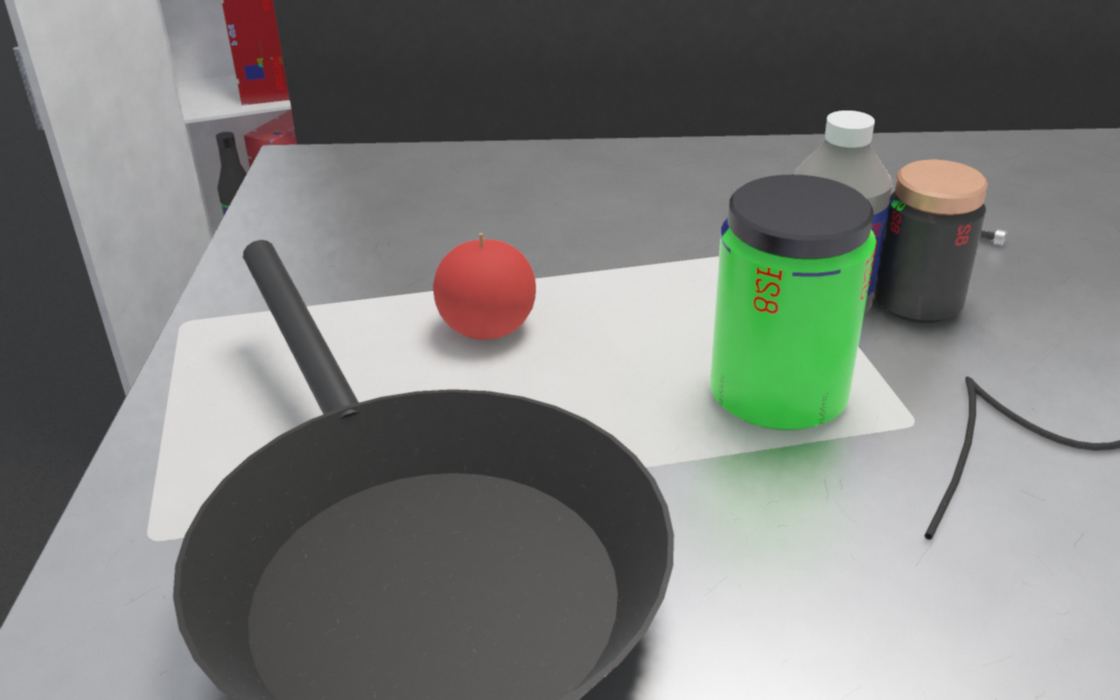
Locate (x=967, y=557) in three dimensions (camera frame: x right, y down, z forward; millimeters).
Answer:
(215, 110, 568)

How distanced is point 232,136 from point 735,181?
1.102 m

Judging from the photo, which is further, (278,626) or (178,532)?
(178,532)

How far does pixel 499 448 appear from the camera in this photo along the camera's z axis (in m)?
0.620

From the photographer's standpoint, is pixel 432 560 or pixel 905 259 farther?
pixel 905 259

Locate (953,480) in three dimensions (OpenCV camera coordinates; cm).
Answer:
(22.4, 7.4, 61.2)

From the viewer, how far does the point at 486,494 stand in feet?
2.000

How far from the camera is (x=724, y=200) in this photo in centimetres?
91.8

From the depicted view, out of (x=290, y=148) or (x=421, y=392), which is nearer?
(x=421, y=392)

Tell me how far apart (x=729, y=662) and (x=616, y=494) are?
10.7cm

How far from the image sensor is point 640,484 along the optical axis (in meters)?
0.560

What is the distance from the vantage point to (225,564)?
1.775 ft

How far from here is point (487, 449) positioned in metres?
0.622

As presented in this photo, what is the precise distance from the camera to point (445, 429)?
2.045ft

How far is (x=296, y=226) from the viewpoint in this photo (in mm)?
894

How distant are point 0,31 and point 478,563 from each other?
162.57 inches

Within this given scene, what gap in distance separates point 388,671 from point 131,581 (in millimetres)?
158
